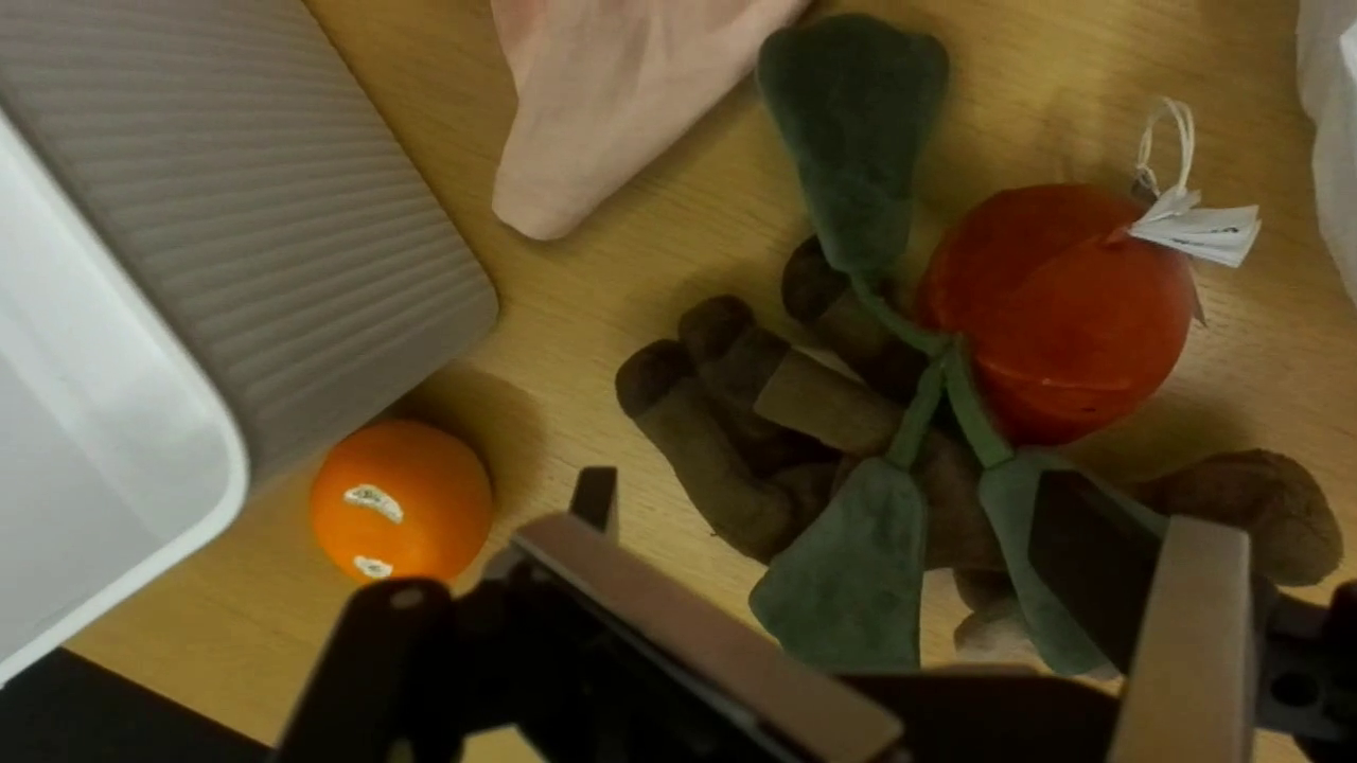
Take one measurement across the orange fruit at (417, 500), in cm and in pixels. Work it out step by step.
True span ≈ 7.5 cm
Endpoints: (308, 502), (494, 499)
Apparent span = sqrt((494 - 308)^2 + (502 - 499)^2) = 186 px
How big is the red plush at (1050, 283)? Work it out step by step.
True span ≈ 7.3 cm
Endpoints: (988, 199), (1140, 405)
Apparent span = sqrt((1140 - 988)^2 + (405 - 199)^2) = 256 px
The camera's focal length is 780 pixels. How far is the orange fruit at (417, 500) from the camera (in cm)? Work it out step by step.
Distance = focal length * true span / apparent span = 780 * 7.5 / 186 = 31.5 cm
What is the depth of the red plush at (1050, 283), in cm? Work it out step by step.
Distance = focal length * true span / apparent span = 780 * 7.3 / 256 = 22.2 cm
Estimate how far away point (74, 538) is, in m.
0.404
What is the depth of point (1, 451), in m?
0.401
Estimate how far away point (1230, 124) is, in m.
0.246
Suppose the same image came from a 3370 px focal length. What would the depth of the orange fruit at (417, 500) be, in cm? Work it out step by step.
Distance = focal length * true span / apparent span = 3370 * 7.5 / 186 = 135.9 cm
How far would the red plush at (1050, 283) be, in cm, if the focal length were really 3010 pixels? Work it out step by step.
Distance = focal length * true span / apparent span = 3010 * 7.3 / 256 = 85.8 cm
